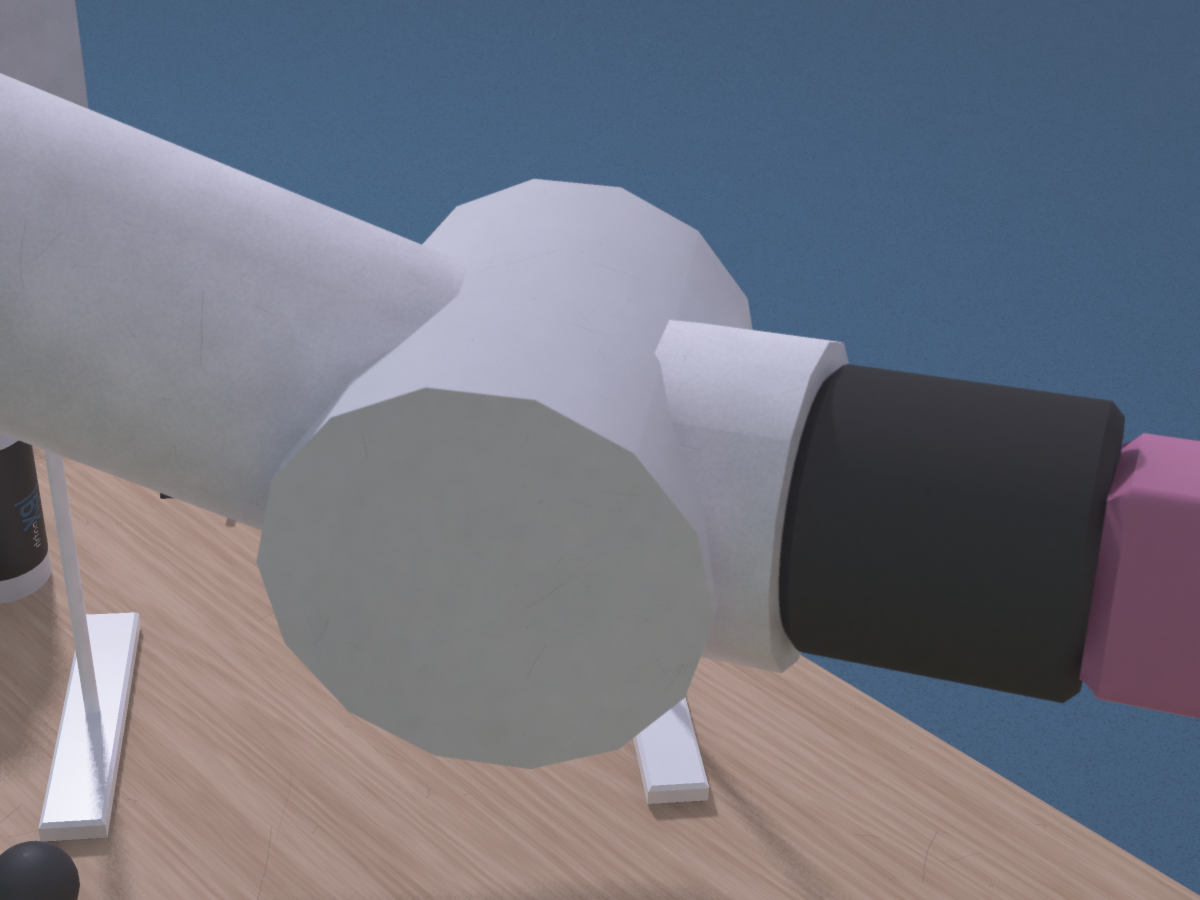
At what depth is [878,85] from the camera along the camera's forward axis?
351.1cm

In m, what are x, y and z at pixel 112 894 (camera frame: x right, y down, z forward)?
(-0.219, 0.200, 0.761)

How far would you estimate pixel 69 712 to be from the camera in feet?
2.771

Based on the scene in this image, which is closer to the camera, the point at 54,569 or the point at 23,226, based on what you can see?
the point at 23,226

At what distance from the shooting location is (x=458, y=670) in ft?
1.243

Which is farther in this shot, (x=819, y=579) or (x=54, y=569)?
(x=54, y=569)

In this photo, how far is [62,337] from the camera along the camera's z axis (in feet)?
1.177

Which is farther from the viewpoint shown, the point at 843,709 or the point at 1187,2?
the point at 1187,2

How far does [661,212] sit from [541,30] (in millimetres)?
3400

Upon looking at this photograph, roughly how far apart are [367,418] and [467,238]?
0.267 ft

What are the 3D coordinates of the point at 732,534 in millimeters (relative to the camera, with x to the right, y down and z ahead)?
(28, 18, 357)

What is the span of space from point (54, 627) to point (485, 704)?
23.71 inches

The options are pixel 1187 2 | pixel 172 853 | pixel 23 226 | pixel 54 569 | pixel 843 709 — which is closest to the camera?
pixel 23 226

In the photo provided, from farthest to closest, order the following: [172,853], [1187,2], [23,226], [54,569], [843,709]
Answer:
[1187,2]
[54,569]
[843,709]
[172,853]
[23,226]

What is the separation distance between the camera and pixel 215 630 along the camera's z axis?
3.029 ft

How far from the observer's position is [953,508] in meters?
0.348

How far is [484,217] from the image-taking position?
1.385 ft

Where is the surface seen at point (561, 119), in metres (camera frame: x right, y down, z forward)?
(-0.074, -0.639, 3.273)

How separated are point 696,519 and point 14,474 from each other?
644 mm

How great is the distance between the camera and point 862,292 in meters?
2.695

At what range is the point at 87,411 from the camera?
368mm

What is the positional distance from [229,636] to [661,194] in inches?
85.19

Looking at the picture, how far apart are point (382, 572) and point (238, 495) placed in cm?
3.9
